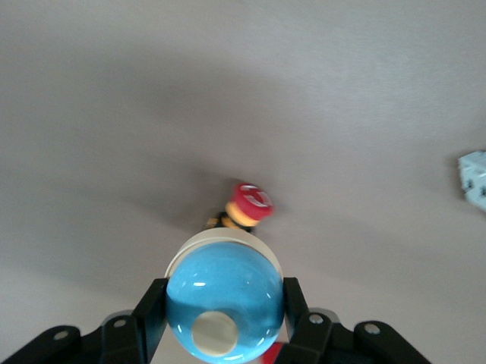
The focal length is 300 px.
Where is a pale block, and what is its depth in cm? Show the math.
Location: (474, 178)
Edges: (471, 152), (471, 204)
Apparent size = 204 − 152 = 52 px
Real size ≈ 4.4 cm
Distance from the camera = focal length × real size ÷ apparent size = 300 × 4.4 ÷ 52 = 25.4 cm
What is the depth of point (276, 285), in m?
0.136
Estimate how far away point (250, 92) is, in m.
0.243
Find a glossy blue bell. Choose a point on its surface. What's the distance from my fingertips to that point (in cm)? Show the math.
Where the fingertips would meet: at (225, 290), depth ≈ 16.4 cm
Glossy blue bell: at (225, 299), depth ≈ 12.3 cm
Ahead = object depth − fingertip depth = 12.3 − 16.4 = -4.1 cm
Right of the fingertips ≈ 0.3 cm
Down from the fingertips ≈ -1.1 cm
Straight-line distance = √(ahead² + right² + down²) = √((-4.1)² + 0.3² + (-1.1)²) = 4.3 cm
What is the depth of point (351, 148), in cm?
25.2
